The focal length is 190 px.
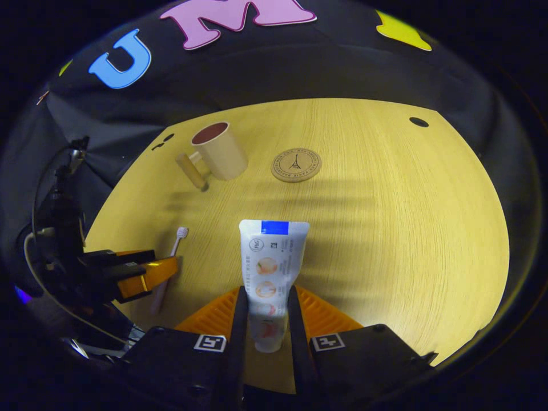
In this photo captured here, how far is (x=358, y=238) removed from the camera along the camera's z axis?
8.23 inches

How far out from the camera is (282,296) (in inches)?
4.82

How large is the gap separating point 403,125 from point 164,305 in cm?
63.4

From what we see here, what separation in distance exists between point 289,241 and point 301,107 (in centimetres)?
49.0

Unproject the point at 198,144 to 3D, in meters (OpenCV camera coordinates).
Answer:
(-0.123, -0.114, 0.268)

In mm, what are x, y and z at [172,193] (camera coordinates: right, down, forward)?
(-233, -33, 374)

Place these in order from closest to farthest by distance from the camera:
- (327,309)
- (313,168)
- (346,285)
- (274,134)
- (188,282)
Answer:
(327,309) < (346,285) < (188,282) < (313,168) < (274,134)

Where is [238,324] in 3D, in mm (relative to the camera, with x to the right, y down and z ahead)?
(-20, 79, 85)

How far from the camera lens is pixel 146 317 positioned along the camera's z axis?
20.2 cm

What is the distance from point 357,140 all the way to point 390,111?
0.21m

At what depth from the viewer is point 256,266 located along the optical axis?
11.9 cm

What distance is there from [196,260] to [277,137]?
0.33 m

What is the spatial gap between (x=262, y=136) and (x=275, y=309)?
15.62 inches

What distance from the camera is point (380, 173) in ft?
0.84

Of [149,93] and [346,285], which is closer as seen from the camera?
[346,285]

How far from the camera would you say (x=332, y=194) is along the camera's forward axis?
0.26 m

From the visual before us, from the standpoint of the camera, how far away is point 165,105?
0.53 meters

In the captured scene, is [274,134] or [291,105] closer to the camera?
[274,134]

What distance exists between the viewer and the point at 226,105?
0.55 m

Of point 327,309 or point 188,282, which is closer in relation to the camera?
point 327,309

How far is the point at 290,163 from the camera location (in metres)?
0.32

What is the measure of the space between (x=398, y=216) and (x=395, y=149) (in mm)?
164

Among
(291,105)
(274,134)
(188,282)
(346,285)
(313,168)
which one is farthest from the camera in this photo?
(291,105)
